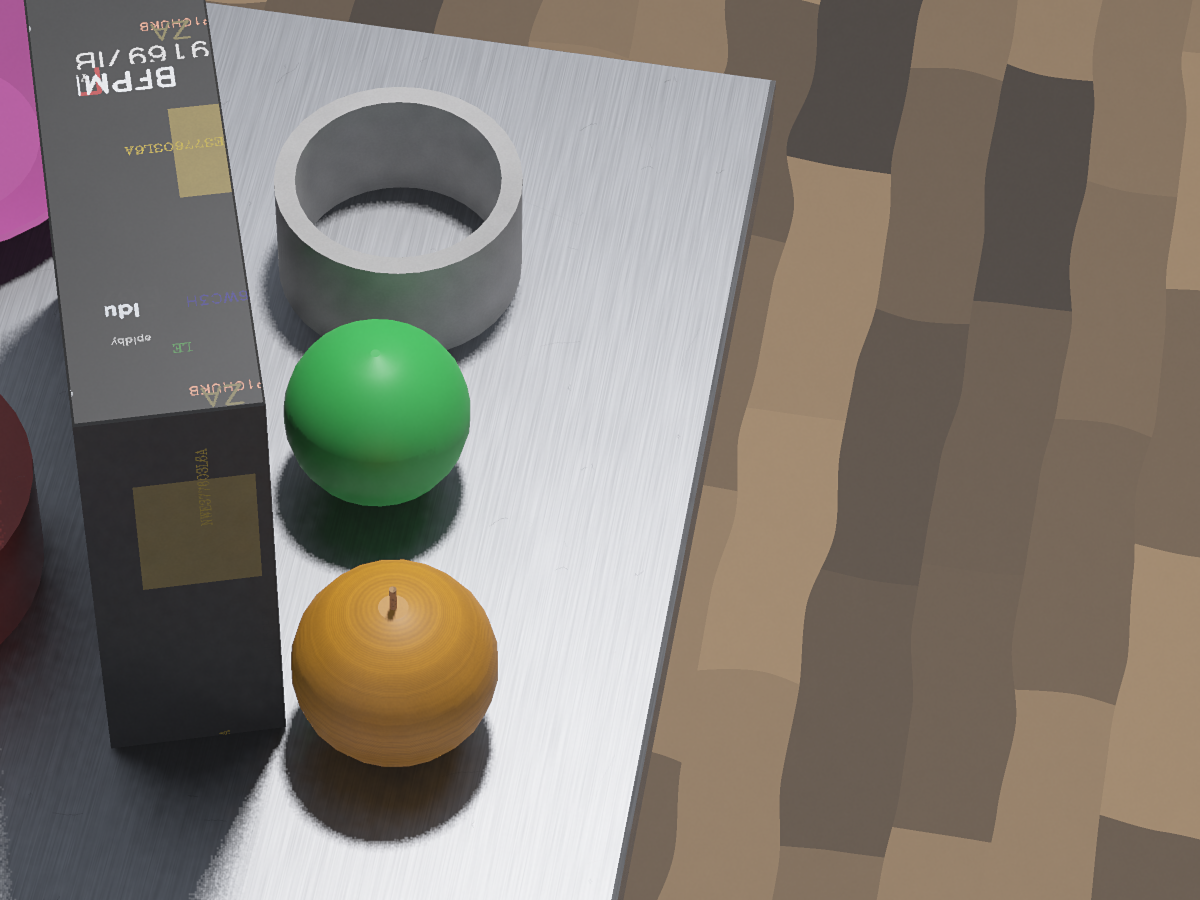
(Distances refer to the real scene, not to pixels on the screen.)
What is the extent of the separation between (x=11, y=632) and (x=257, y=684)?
10.2 cm

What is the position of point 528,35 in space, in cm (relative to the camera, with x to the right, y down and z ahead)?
(-4.2, -24.3, 254.0)

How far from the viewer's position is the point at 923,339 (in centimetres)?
240.5

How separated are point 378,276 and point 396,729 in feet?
0.640

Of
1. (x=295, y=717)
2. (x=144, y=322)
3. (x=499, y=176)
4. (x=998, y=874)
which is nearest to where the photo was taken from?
(x=144, y=322)

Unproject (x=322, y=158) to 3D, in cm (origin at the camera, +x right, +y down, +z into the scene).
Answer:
(-10.4, -10.9, 162.1)

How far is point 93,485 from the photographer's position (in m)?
1.377

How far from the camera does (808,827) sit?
2.206 metres

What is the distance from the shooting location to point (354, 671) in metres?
1.446

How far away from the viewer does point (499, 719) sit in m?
1.505

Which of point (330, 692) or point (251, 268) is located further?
point (251, 268)

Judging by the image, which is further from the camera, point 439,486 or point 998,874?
point 998,874

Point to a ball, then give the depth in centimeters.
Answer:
(377, 412), 151.1 centimeters

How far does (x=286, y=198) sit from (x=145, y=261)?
0.198 metres

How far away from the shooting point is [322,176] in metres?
1.628

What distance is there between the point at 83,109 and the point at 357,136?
209 mm

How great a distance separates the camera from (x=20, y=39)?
5.513 ft

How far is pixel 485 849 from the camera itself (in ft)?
4.830
